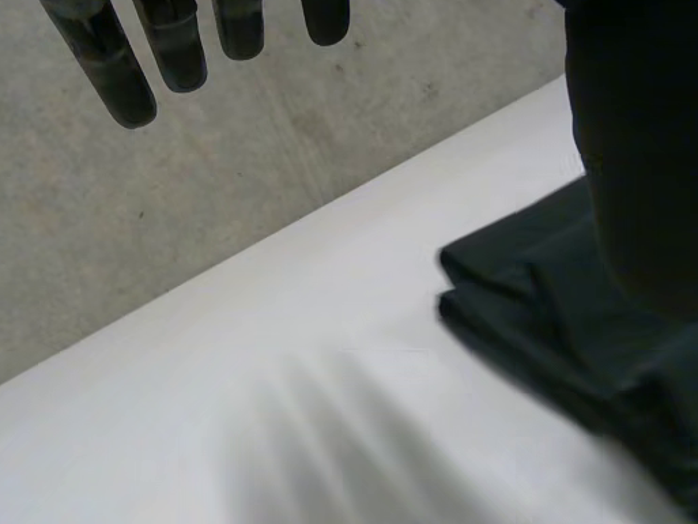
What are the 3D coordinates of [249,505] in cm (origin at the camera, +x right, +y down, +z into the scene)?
(-4.9, 12.1, 26.7)

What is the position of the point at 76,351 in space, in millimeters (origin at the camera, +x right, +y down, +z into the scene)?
(-308, 101, 600)

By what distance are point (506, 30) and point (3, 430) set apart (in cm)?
78.0

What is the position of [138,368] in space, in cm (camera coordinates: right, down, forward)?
(-19.0, 9.5, 48.0)

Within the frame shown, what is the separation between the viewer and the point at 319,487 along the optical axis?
0.854 ft

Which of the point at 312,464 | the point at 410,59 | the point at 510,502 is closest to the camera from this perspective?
the point at 510,502

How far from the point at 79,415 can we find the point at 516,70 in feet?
2.34

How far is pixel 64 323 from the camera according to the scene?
0.63 m

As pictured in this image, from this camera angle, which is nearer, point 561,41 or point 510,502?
point 510,502

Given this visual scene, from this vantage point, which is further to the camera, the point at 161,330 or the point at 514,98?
the point at 514,98

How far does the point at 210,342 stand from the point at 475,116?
0.52 meters

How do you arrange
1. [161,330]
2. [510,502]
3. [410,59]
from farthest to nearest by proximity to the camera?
[410,59] > [161,330] > [510,502]

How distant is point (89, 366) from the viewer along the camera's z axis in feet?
1.77

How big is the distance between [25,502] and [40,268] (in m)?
0.33

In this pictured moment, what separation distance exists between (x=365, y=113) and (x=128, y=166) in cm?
30.8

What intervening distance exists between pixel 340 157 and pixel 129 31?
29.1 cm

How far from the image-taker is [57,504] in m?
0.33

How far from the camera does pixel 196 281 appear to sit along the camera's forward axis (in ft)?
2.13

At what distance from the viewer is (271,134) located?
26.39 inches

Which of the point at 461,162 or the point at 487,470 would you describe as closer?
the point at 487,470

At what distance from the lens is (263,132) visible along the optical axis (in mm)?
666

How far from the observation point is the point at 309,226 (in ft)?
2.14

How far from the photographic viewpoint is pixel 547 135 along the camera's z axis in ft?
1.96
